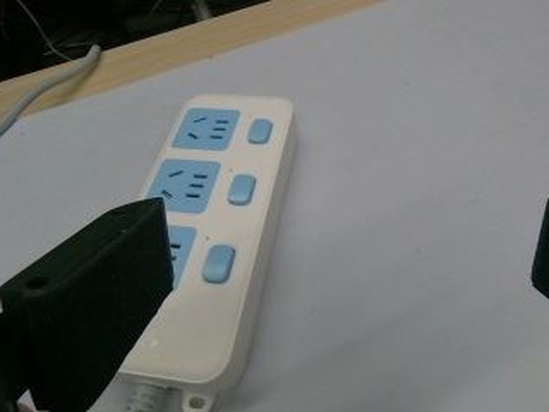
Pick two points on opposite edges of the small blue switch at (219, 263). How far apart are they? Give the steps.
Real span: about 1.7 cm
Edge pixels: (213, 282), (225, 246)
Span in pixels = sqrt((225 - 213)^2 + (282 - 246)^2) = 38 px
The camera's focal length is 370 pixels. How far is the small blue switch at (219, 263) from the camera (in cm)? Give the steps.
Depth = focal length * real span / span in pixels = 370 * 1.7 / 38 = 16.6 cm
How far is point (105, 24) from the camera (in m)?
1.438
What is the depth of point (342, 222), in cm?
21.1
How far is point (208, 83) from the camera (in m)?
0.287
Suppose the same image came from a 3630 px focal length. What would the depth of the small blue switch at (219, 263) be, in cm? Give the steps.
Depth = focal length * real span / span in pixels = 3630 * 1.7 / 38 = 162.4 cm
